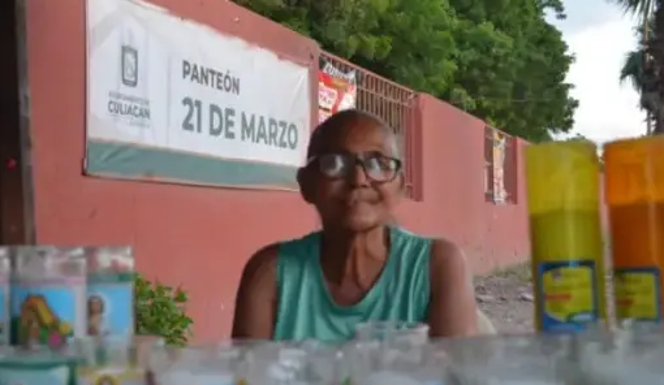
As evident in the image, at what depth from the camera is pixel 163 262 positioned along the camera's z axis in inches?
199

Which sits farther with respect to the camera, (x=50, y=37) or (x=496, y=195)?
(x=496, y=195)

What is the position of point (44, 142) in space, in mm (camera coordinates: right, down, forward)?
(-1138, -199, 3875)

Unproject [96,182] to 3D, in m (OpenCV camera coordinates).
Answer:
(-1.03, -0.04, 4.30)

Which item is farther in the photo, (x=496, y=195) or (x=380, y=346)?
(x=496, y=195)

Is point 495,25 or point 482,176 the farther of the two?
point 495,25

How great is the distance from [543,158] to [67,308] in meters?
0.63

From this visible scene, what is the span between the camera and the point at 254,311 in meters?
2.10

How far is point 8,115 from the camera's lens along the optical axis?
7.82 ft

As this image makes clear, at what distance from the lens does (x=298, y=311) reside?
6.78ft

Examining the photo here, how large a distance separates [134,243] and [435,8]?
10475mm

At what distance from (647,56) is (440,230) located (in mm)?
3131

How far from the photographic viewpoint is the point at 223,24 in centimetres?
559

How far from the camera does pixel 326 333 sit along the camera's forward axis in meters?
2.02

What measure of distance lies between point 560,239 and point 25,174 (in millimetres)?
1593

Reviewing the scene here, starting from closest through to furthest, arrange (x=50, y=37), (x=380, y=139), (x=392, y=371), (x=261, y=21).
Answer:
(x=392, y=371) → (x=380, y=139) → (x=50, y=37) → (x=261, y=21)

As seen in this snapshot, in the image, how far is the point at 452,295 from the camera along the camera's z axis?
2009mm

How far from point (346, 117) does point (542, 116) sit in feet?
68.5

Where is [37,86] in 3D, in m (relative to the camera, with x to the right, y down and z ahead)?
(-1.16, -0.42, 3.83)

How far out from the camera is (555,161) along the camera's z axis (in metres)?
1.18

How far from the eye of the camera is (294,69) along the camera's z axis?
6.71 meters

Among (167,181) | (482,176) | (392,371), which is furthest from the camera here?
(482,176)

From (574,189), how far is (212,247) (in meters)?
4.64
